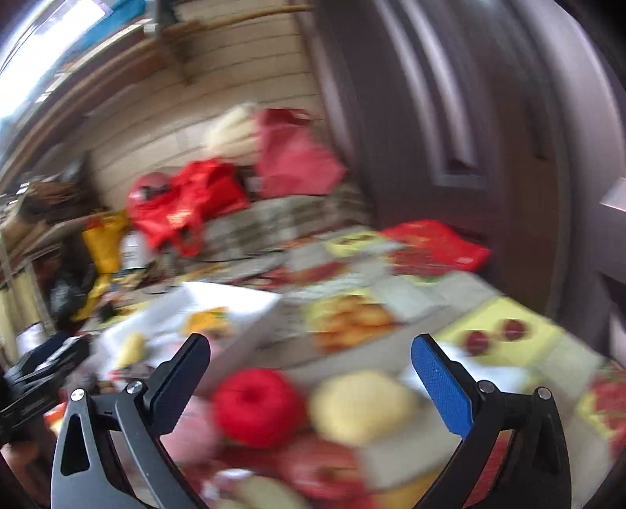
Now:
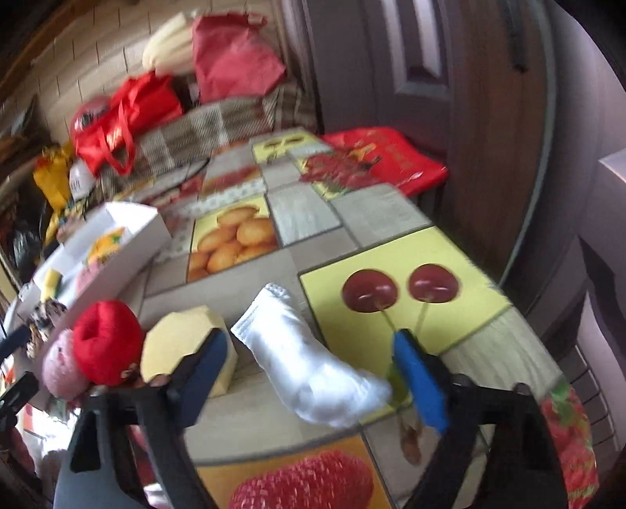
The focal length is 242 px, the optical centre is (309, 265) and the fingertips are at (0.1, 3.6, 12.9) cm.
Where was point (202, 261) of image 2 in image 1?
[328, 339]
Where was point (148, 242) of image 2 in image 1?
[268, 322]
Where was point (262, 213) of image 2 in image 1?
[370, 300]
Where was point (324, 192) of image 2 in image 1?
[413, 281]
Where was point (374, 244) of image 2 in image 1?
[463, 313]
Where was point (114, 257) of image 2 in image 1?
[240, 332]
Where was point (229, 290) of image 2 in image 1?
[373, 361]
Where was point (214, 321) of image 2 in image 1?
[390, 377]
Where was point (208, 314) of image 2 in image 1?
[379, 375]
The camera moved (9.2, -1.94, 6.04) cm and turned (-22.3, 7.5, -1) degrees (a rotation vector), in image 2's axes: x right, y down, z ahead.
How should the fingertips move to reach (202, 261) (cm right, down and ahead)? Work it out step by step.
In image 1: (328, 339)
Lens distortion: too large to triangulate
Estimated depth ≈ 22.3 cm
Right of the camera ≈ -10.7 cm
Down from the camera ≈ -0.4 cm
Offset = (right, down, depth) - fingertips = (-10.7, -0.4, 22.3) - (0.1, 3.6, 12.9) = (-10.8, -4.0, 9.4) cm
Between the fingers? no
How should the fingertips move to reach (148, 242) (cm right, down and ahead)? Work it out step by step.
In image 1: (268, 322)
Lens distortion: too large to triangulate
Estimated depth ≈ 22.7 cm
Right of the camera ≈ -18.2 cm
Down from the camera ≈ -2.6 cm
Offset = (right, down, depth) - fingertips = (-18.2, -2.6, 22.7) - (0.1, 3.6, 12.9) = (-18.3, -6.2, 9.8) cm
Between the fingers? no
